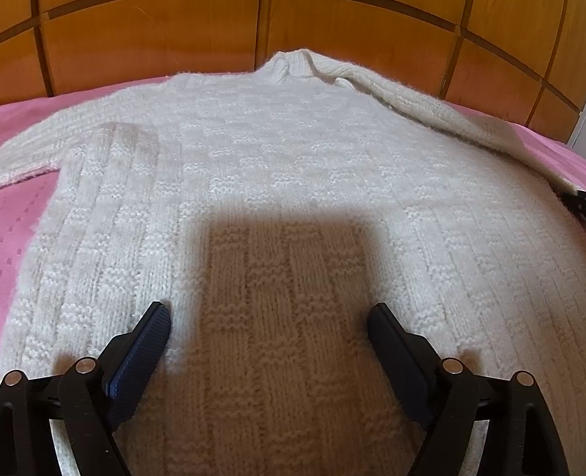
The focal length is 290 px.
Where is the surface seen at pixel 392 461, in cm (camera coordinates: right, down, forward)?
(3.7, 7.8, 7.3)

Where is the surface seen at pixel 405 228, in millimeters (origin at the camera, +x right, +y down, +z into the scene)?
(62, -5, 150)

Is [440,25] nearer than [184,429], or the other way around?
[184,429]

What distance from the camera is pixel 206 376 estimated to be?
0.287ft

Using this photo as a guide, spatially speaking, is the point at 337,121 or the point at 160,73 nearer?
the point at 337,121

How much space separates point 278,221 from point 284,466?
0.349 feet

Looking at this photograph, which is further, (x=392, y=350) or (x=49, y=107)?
(x=49, y=107)

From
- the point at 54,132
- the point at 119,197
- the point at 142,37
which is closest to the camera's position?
the point at 119,197

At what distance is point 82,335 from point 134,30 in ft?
1.548

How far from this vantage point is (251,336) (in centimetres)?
10.0

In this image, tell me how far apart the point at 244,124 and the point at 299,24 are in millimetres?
327

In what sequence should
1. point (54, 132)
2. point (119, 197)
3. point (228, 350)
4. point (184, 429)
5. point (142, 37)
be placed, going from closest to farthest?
1. point (184, 429)
2. point (228, 350)
3. point (119, 197)
4. point (54, 132)
5. point (142, 37)

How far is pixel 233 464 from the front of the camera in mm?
68

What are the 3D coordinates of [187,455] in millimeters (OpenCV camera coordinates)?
(-32, 70, 67)

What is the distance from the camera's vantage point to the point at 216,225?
5.19 inches

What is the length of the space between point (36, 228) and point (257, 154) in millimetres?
143

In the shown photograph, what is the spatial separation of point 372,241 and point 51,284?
155 mm

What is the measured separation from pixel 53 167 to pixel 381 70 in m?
0.537

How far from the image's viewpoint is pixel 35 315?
0.081m

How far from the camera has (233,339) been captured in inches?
3.87

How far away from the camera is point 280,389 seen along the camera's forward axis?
0.291 feet

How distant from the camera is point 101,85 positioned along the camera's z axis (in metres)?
0.369

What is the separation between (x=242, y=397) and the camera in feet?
0.278
